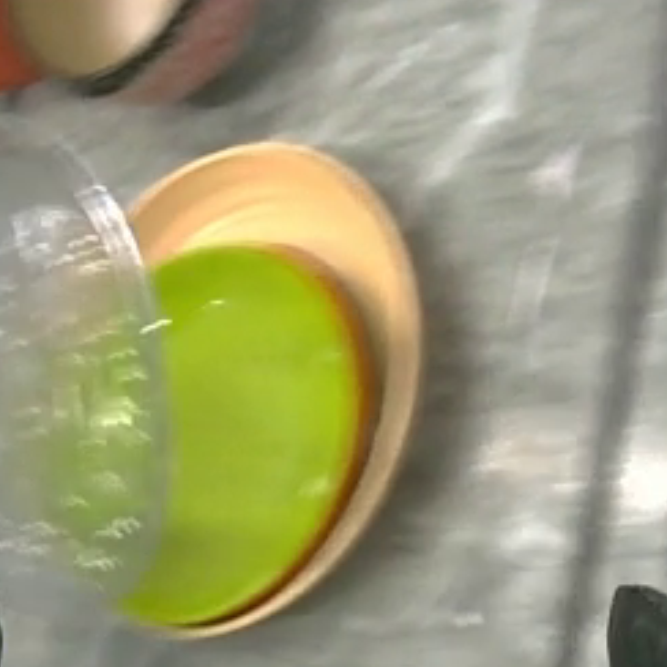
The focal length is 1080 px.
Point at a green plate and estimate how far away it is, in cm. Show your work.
Pixel: (263, 362)
Opposite edges: (233, 612), (266, 250)
Apparent size = √((266 − 233)² + (612 − 250)²) = 364 px
Physical size ≈ 13.9 cm
Depth = focal length × physical size ÷ apparent size = 1080 × 13.9 ÷ 364 = 41.2 cm
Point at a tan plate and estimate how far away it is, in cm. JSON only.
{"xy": [280, 195], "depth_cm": 43.7}
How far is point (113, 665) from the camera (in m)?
0.473
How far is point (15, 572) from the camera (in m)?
0.357
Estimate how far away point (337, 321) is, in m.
0.393
